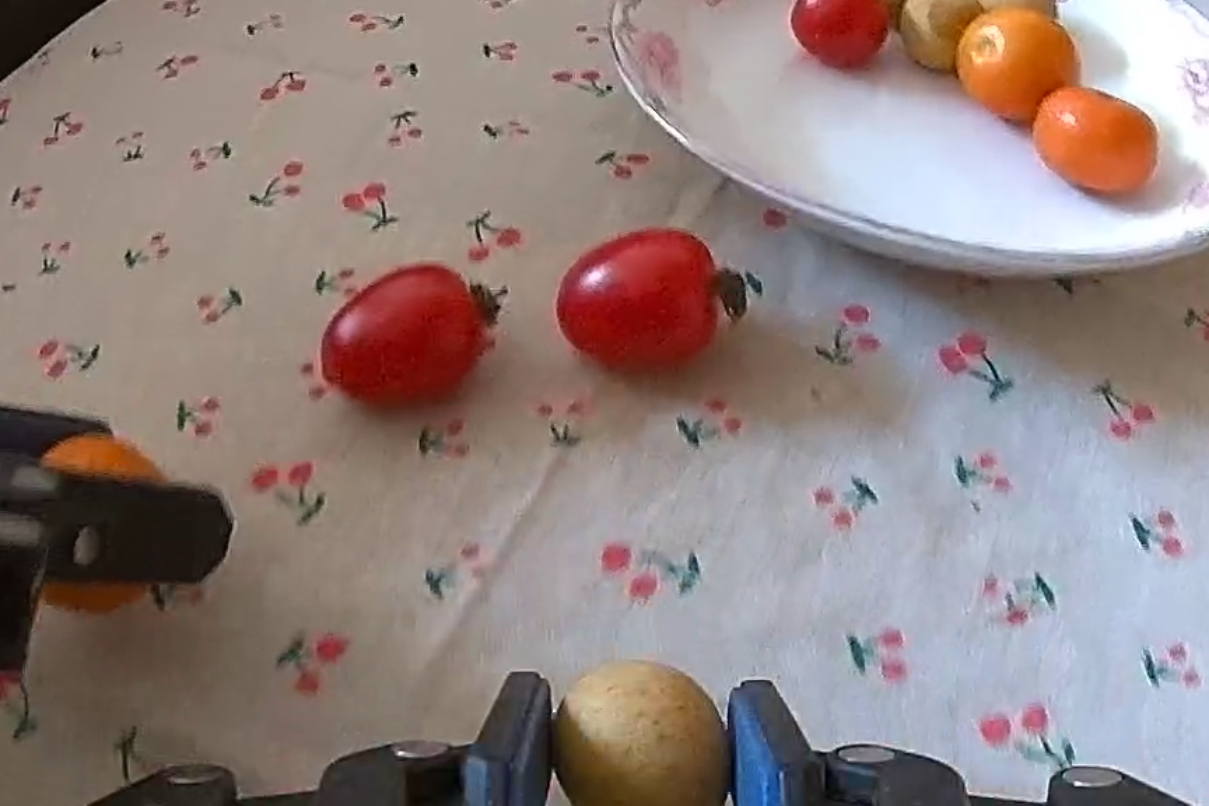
Would the small red tomato located at <410, 337> make it through a 6 cm-wide passage? Yes or no? Yes
Which of the two, the pale round fruit located at <642, 760> or the plate, is further from the camera? The plate
